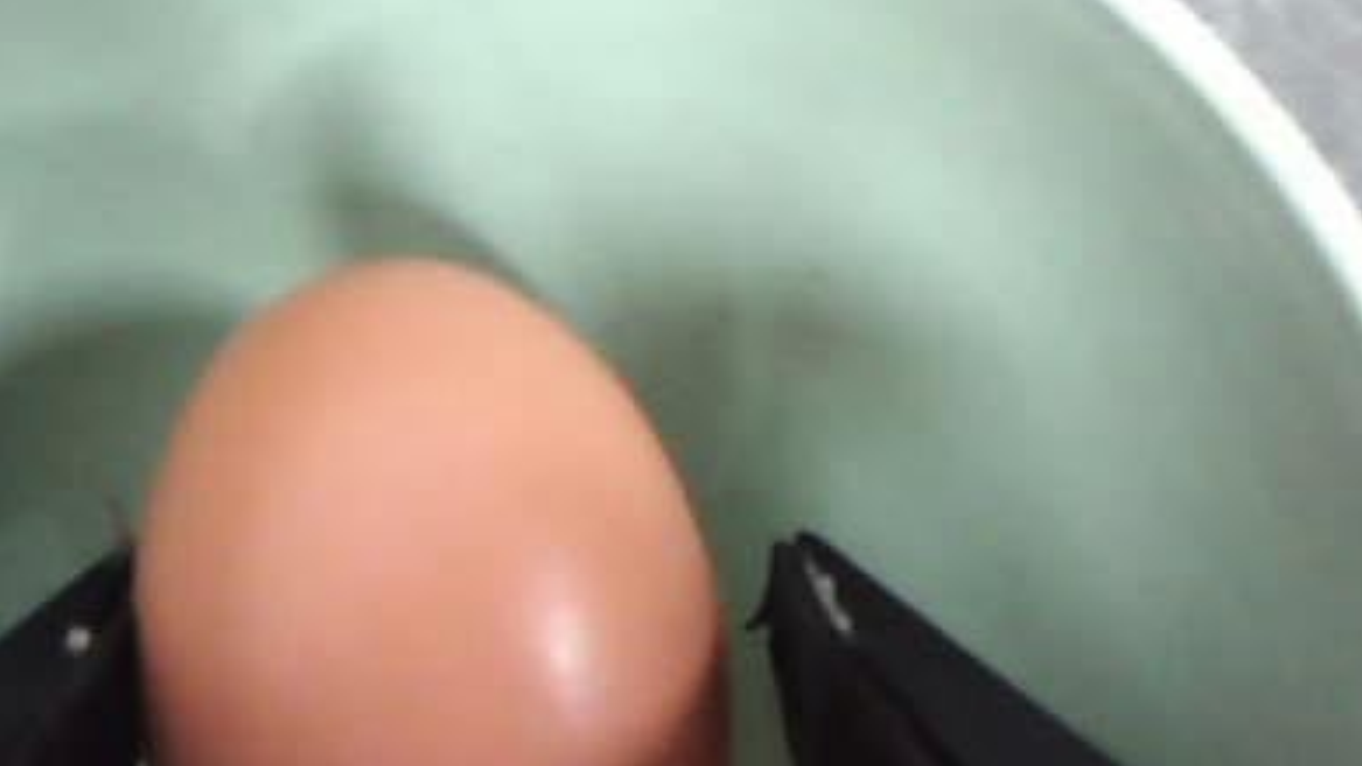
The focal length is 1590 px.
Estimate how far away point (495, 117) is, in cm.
13.3
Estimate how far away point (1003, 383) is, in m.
0.122
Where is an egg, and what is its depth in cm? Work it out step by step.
Pixel: (425, 592)
Opposite edges: (146, 673), (723, 640)
Apparent size = sqrt((723 - 146)**2 + (673 - 640)**2) = 578 px
Physical size ~ 4.0 cm
Distance = focal length * physical size / apparent size = 1590 * 4.0 / 578 = 11.0 cm
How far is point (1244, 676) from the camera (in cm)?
10.9
